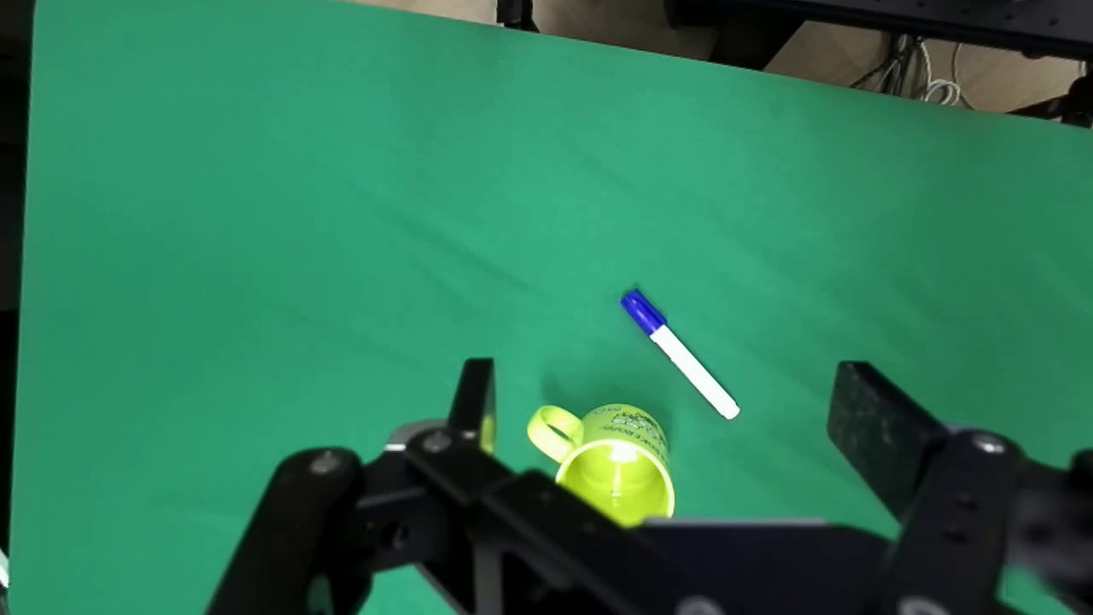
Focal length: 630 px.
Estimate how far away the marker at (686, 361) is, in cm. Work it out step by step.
True size: about 13.3 cm
Opposite edges: (626, 294), (735, 415)
Size in pixels = sqrt((735 - 626)^2 + (415 - 294)^2) = 163 px
Distance from the camera = focal length * true size / size in pixels = 630 * 13.3 / 163 = 51.4 cm
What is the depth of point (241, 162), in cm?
55.3
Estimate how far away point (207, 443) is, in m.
0.60
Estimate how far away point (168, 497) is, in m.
0.62
